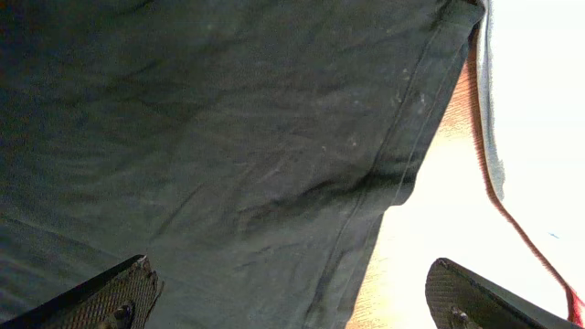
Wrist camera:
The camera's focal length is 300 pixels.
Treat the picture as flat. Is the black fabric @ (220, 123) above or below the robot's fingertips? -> Above.
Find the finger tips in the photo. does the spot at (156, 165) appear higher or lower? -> Higher.
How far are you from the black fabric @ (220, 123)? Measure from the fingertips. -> 160 mm.
